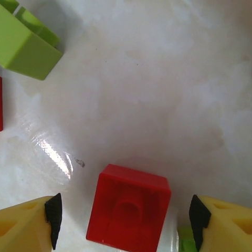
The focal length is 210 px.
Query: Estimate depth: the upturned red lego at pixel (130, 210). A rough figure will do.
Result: 4 inches
